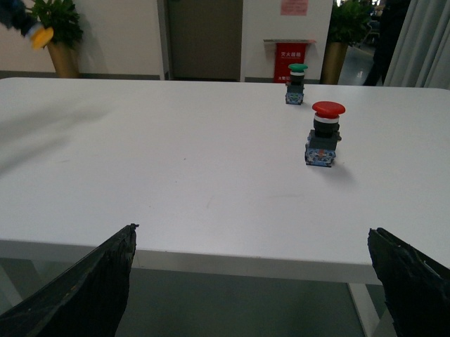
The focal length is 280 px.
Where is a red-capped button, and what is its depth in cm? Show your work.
Location: (325, 109)
Edge pixels: (312, 107), (343, 112)
Size in pixels = sqrt((343 - 312)^2 + (112 - 107)^2) = 31 px
Real size ≈ 3.6 cm
Distance = focal length * real size / size in pixels = 280 * 3.6 / 31 = 32.5 cm
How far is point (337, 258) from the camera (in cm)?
23.7
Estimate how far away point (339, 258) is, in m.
0.237
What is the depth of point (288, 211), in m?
0.288
